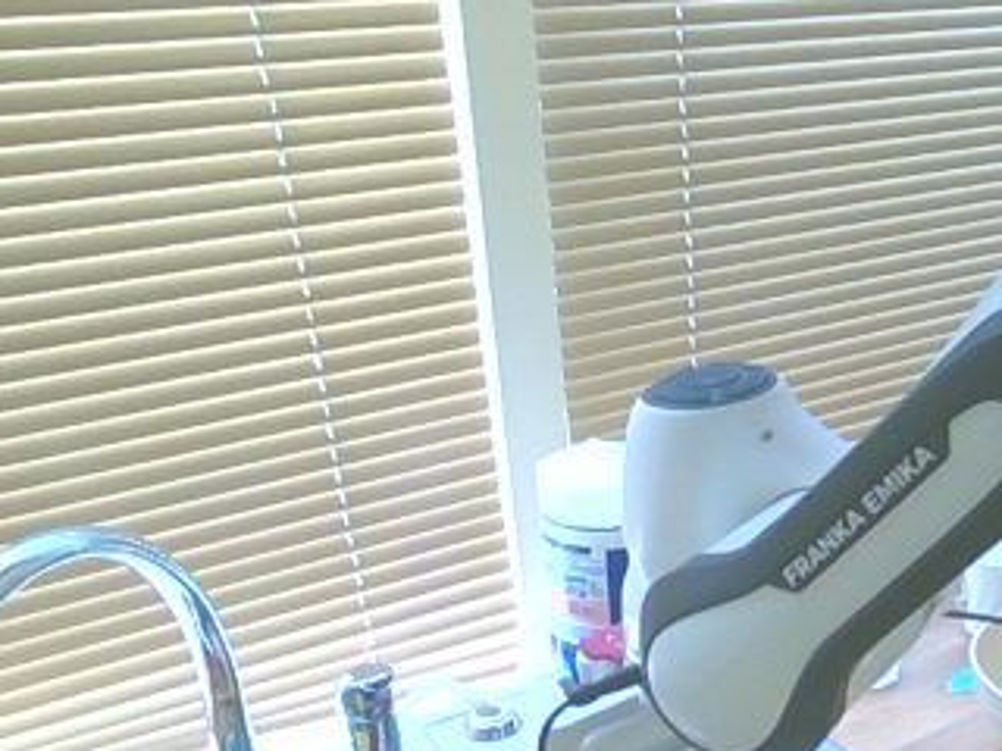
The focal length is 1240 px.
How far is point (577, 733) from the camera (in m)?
0.66
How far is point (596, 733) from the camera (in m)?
0.65
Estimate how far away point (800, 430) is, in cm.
59.1
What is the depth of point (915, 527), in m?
0.45
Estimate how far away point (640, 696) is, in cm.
67.8
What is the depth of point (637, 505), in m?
0.62
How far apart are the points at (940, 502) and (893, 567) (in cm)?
3.3
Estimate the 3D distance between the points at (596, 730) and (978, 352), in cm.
31.7
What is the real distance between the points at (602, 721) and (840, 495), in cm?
24.6
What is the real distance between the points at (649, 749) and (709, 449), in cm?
18.8
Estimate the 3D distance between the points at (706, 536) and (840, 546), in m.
0.15
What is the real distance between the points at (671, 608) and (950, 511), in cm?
13.3
